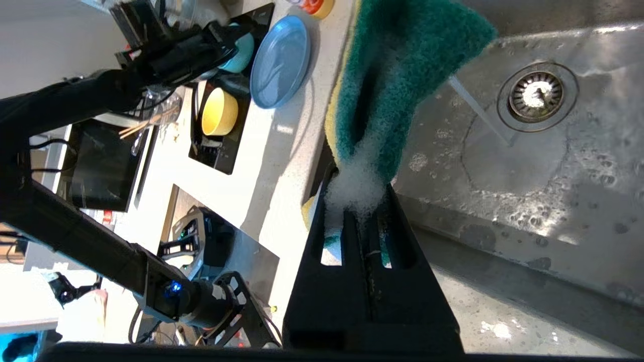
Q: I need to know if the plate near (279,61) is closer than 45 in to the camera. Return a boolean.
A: True
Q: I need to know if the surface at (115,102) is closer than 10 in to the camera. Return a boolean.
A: False
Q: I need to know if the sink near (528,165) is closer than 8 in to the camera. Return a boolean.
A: False
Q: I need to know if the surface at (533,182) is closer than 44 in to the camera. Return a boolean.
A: True
